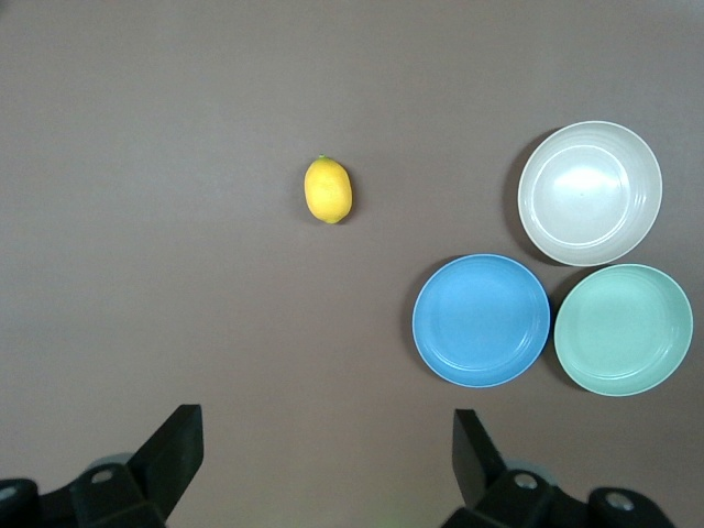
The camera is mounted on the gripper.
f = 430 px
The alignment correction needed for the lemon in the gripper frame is 2.5 cm to the left and 13.0 cm up.
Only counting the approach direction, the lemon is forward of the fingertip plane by 40.0 cm.
